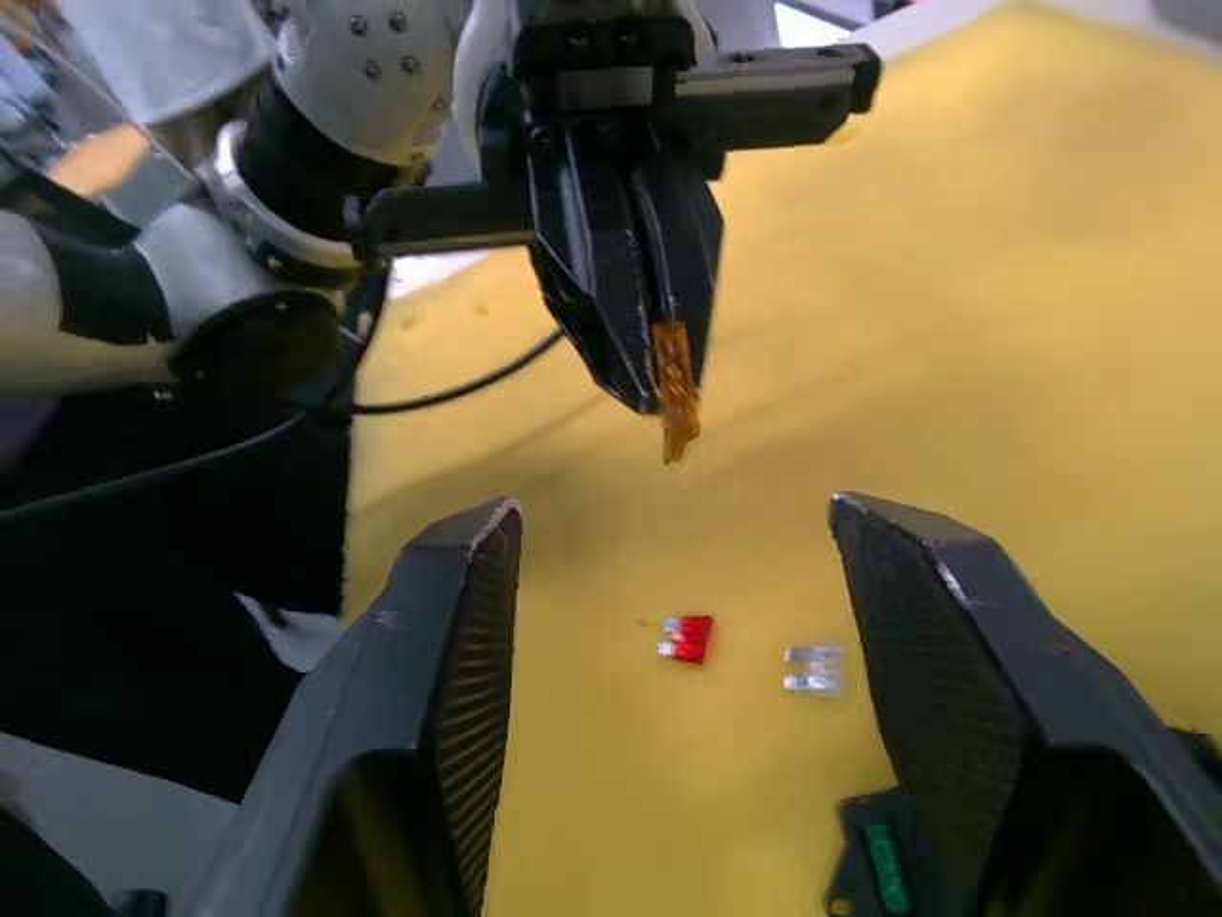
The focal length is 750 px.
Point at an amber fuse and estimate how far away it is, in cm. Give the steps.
Pixel: (673, 407)
Endpoints: (672, 322), (683, 454)
Size in pixels = sqrt((683 - 672)**2 + (454 - 322)**2) = 132 px
Physical size ~ 2.1 cm
Depth = focal length * physical size / size in pixels = 750 * 2.1 / 132 = 11.9 cm
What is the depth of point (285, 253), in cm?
27.3
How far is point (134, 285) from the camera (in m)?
0.261
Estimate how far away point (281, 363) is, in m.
0.302
